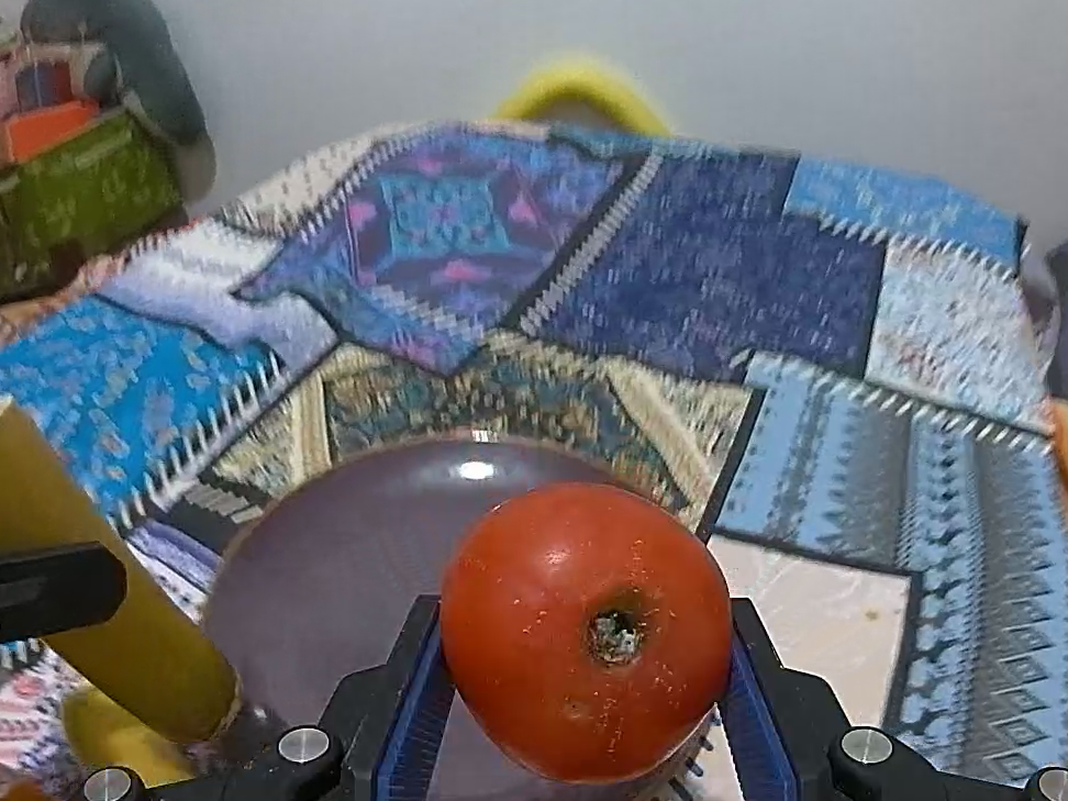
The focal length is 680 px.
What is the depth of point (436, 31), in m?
1.107
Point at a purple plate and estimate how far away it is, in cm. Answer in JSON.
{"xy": [313, 594], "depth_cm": 25.5}
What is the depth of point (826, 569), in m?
0.268
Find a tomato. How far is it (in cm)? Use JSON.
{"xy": [582, 609], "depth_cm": 9.4}
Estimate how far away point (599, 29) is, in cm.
106.5
